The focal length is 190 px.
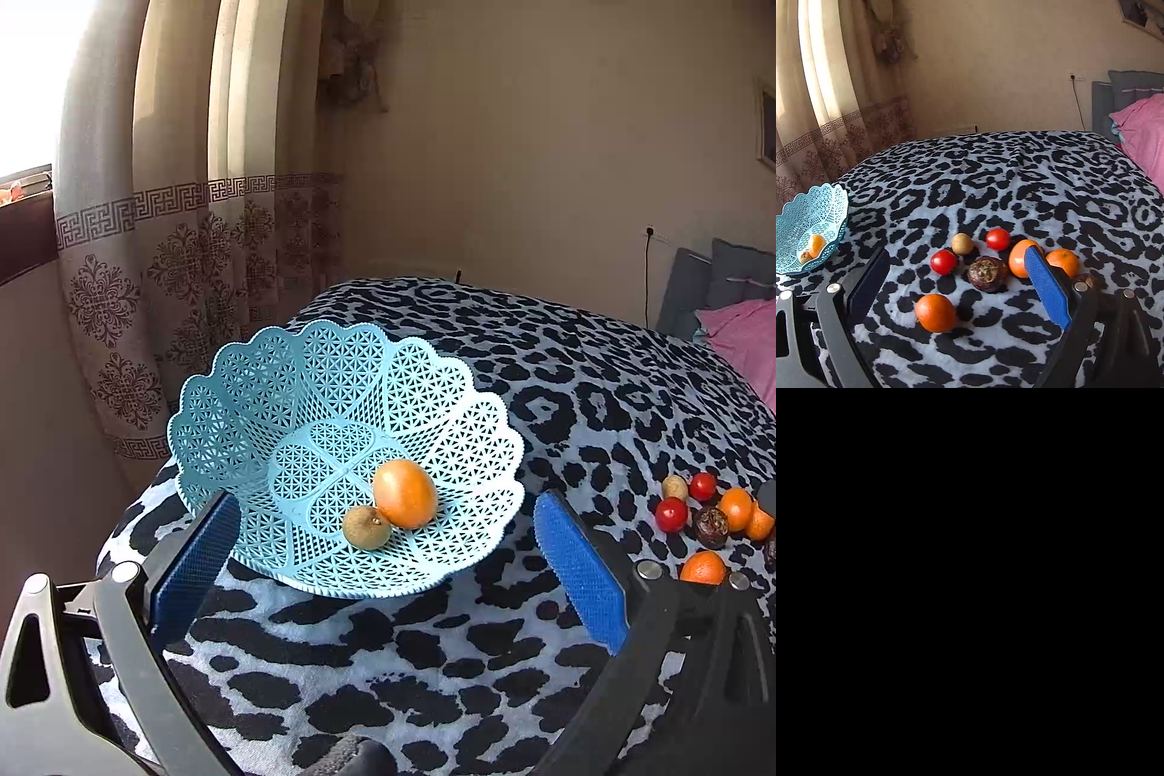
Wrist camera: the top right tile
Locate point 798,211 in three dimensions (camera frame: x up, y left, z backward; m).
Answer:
(-0.037, 0.368, -0.282)

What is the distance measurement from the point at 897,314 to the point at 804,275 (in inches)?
7.59

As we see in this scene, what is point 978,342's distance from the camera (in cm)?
13.7

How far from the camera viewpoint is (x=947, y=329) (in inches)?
5.43

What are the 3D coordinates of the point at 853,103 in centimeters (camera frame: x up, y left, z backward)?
(55.1, 68.1, -87.9)

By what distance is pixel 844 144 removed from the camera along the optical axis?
2.725 ft

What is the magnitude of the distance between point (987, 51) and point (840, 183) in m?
1.525

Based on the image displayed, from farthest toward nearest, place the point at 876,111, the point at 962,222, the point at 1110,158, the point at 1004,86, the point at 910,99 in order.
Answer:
the point at 910,99 > the point at 1004,86 > the point at 876,111 > the point at 1110,158 > the point at 962,222

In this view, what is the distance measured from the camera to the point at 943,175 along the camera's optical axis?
37.4cm

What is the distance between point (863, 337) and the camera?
13.4 cm

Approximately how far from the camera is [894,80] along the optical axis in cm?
136.3

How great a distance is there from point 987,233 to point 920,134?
171.4cm

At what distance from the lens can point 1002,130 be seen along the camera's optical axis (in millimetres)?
1625

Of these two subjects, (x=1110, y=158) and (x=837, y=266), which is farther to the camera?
(x=1110, y=158)

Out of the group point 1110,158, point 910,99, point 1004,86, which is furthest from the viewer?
point 910,99

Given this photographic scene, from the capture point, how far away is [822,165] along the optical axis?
614 mm

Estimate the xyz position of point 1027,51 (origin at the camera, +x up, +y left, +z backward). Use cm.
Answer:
(119.0, -50.6, -120.9)

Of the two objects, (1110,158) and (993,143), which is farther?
(993,143)

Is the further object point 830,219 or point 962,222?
point 830,219

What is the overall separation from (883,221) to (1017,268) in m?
0.229

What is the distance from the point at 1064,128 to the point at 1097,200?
1520 mm

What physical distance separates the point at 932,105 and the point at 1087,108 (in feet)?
4.702

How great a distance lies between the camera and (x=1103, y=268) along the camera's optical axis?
0.554 ft
